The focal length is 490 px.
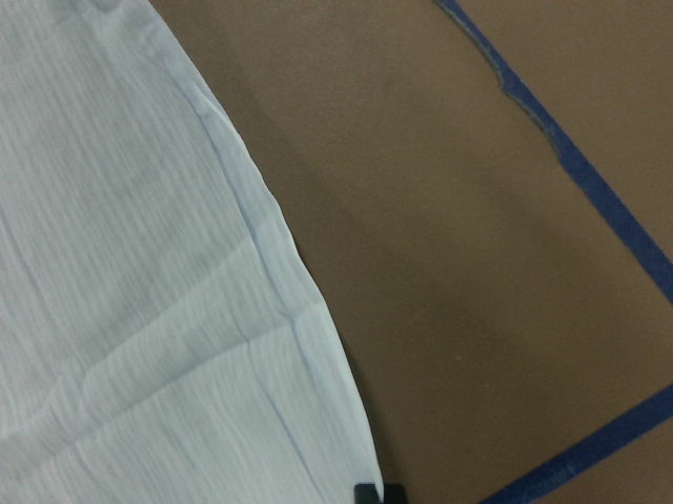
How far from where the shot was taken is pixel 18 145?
260 mm

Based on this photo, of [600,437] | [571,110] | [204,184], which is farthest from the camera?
[204,184]

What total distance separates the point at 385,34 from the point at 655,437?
0.207 metres

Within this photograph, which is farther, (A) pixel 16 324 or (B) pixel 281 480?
(A) pixel 16 324

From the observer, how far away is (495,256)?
0.208 m

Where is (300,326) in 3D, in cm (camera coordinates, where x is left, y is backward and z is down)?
(1.7, -21.5, 3.4)

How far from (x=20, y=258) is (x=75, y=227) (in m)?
0.034

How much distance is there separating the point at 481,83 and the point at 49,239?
0.225 m

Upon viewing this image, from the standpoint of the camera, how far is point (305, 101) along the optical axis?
234 mm

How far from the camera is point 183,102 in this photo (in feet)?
0.802

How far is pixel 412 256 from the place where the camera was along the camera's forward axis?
0.214m

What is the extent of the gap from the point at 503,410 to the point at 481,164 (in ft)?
0.343

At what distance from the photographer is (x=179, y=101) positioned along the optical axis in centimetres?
24.5

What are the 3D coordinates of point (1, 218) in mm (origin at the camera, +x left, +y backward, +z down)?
(177, -255, -17)

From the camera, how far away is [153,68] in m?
0.250

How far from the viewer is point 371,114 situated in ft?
0.745

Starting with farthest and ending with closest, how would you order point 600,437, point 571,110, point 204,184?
point 204,184, point 571,110, point 600,437

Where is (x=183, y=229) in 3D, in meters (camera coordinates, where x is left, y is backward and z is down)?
(0.074, -0.235, -0.010)

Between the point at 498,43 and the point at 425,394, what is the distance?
160 mm

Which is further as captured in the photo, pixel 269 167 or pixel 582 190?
pixel 269 167

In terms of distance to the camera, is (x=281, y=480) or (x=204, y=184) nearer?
(x=281, y=480)

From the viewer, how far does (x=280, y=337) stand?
0.711 ft

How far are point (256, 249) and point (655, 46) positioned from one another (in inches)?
7.71
